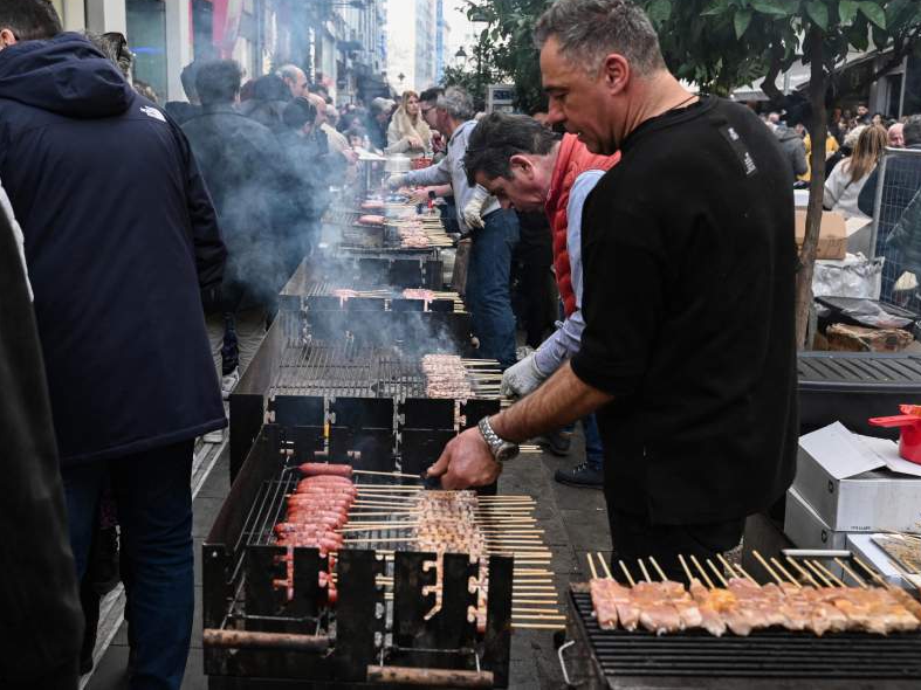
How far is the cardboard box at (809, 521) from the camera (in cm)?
422.3
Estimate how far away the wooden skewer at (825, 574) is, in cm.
297.5
